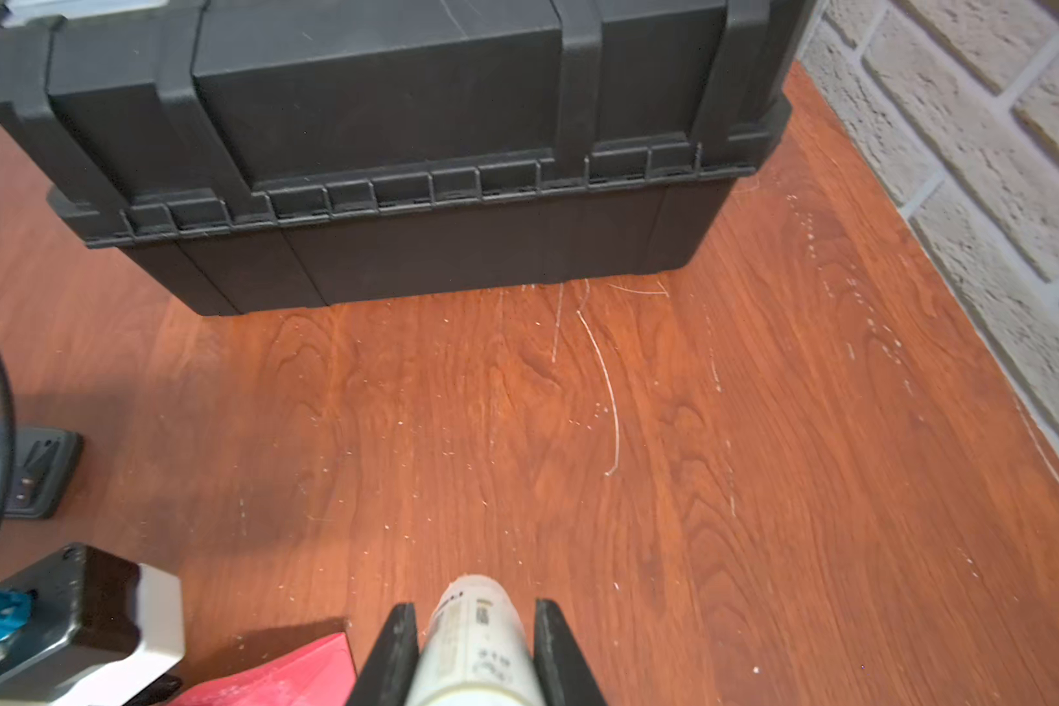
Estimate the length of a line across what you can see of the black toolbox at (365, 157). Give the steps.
Actual span ~ 38.0 cm
Opposite edges: (30, 157), (766, 157)
Apparent span = 766 - 30 = 736 px
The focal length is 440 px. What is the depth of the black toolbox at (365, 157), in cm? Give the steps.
Depth = focal length * actual span / apparent span = 440 * 38.0 / 736 = 22.7 cm
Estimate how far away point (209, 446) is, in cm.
29.7
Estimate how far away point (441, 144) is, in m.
0.23
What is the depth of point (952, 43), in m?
0.32
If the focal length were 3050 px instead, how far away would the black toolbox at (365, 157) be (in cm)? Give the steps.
Depth = focal length * actual span / apparent span = 3050 * 38.0 / 736 = 157.5 cm
